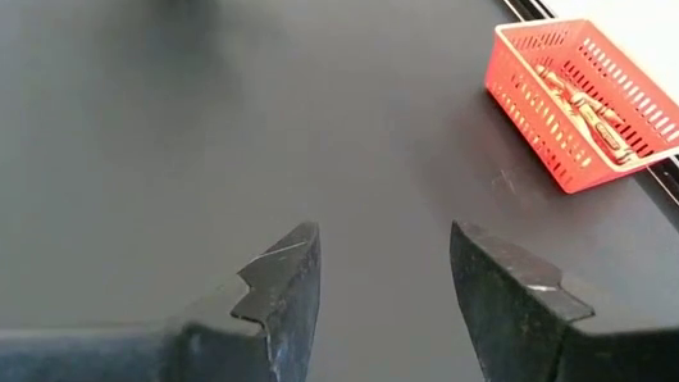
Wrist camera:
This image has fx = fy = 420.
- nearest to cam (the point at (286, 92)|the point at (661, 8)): The point at (286, 92).
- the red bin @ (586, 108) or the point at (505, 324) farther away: The red bin @ (586, 108).
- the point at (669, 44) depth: 2086 mm.
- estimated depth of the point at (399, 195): 302 mm.
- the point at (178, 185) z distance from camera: 278 mm.
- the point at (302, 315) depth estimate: 82 mm.
